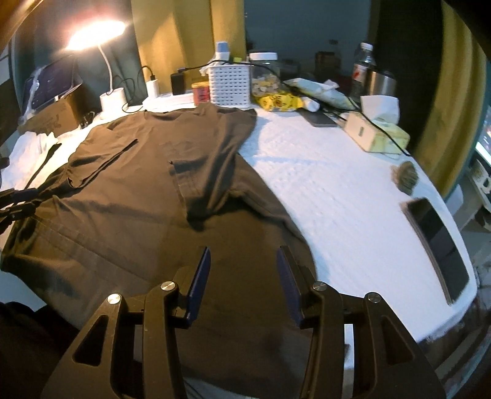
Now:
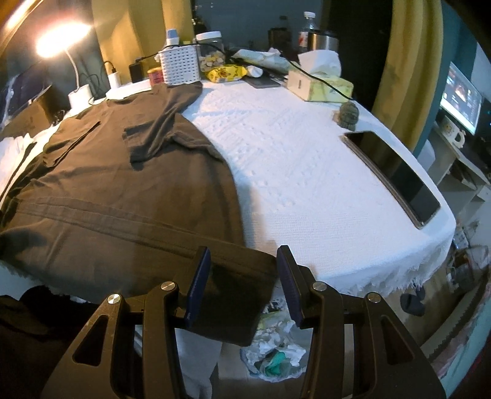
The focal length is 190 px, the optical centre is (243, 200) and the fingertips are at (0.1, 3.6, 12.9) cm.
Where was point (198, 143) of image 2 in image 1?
[274, 211]
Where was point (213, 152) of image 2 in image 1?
[292, 229]
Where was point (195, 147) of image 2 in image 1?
[271, 217]
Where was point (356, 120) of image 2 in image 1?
[415, 185]
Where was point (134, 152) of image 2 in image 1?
[192, 206]
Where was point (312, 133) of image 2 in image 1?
[377, 201]
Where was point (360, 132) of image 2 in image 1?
[416, 199]
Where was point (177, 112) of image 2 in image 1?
[236, 153]
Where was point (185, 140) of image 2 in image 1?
[258, 205]
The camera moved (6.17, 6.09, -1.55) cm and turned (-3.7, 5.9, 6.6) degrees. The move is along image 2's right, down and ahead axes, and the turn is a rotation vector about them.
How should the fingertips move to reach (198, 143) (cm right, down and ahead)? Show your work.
Match in image 1: (274, 211)
Lens distortion: small
With the camera's turn undone = (274, 211) rotated by (3.7, -5.9, -6.6) degrees = (255, 196)
Shift in x = 255 - 198 = 57 px
Pixels from centre = 255 - 243 = 12 px
Depth = (focal length * move right - pixels from centre * move ahead) / shift = (190 * 6.17 - 12 * (-1.55)) / 57 = (1172.3 - (-18.6)) / 57 = 1190.9 / 57 = 20.9 cm
Right of the camera ≈ -5.2 cm
Down from the camera ≈ -6.6 cm
Offset = (right, down, depth) - fingertips = (-5.2, -6.6, 20.9) - (0.1, 3.6, 12.9) = (-5.3, -10.2, 8.0) cm
Between the fingers? no
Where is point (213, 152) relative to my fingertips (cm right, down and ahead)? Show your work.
Match in image 1: (292, 229)
Lens distortion: small
With the camera's turn undone = (292, 229) rotated by (3.7, -5.9, -6.6) degrees = (274, 212)
Shift in x = 274 - 213 = 61 px
Pixels from centre = 274 - 243 = 31 px
Depth = (focal length * move right - pixels from centre * move ahead) / shift = (190 * 6.17 - 31 * (-1.55)) / 61 = (1172.3 - (-48.05)) / 61 = 1220.35 / 61 = 20.0 cm
Right of the camera ≈ -3.3 cm
Down from the camera ≈ -5.2 cm
Offset = (right, down, depth) - fingertips = (-3.3, -5.2, 20.0) - (0.1, 3.6, 12.9) = (-3.4, -8.8, 7.1) cm
Between the fingers? no
